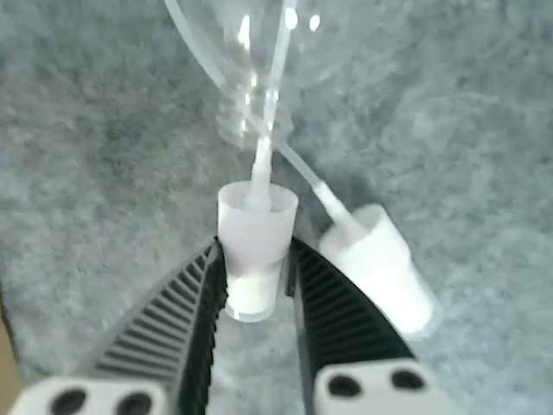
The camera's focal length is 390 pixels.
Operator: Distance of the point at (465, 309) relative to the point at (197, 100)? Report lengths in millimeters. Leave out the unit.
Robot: 124
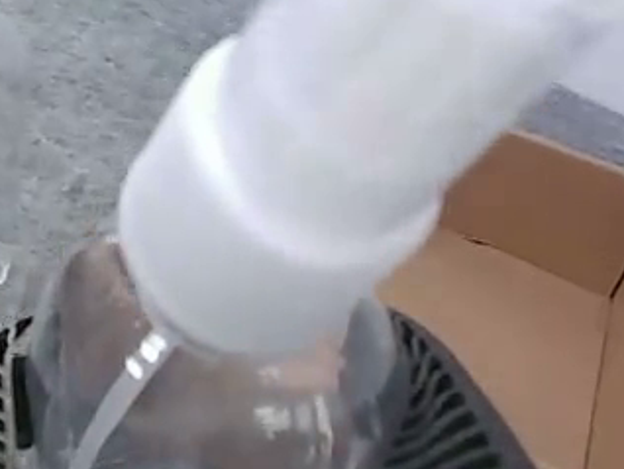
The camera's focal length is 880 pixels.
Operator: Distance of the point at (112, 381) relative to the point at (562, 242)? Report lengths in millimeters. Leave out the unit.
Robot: 307
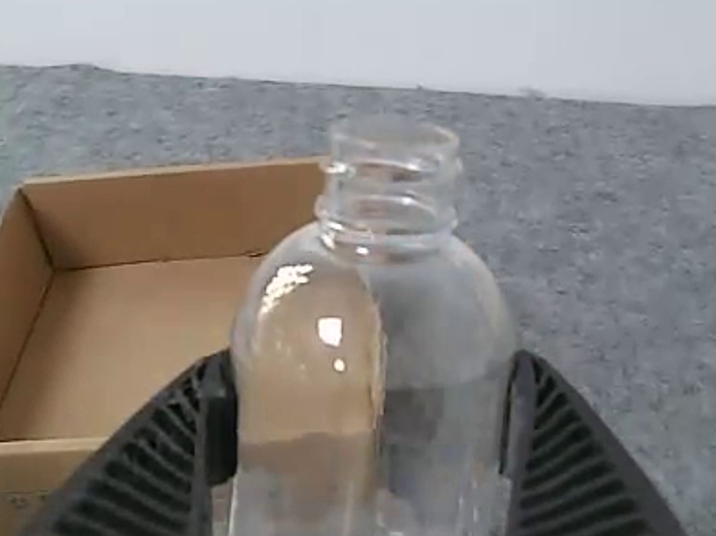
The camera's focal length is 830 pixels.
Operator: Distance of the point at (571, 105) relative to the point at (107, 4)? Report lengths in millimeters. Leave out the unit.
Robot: 336
